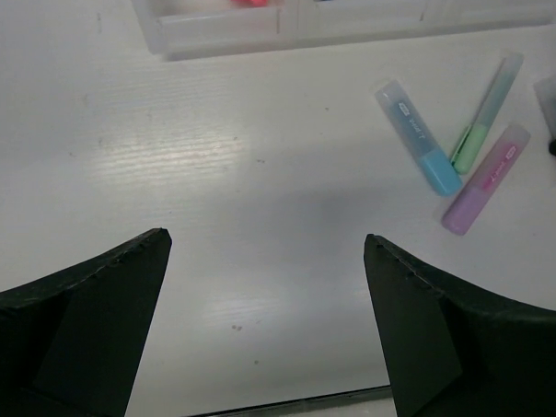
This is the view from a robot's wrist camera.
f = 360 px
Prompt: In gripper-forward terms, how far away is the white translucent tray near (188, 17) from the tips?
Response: about 19.4 cm

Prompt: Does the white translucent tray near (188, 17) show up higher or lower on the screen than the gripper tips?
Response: higher

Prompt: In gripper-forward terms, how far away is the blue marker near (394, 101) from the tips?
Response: about 19.3 cm

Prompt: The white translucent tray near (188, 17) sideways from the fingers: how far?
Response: left by 6.4 cm

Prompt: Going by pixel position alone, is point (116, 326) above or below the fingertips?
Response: below

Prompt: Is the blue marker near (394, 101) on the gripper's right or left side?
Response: right

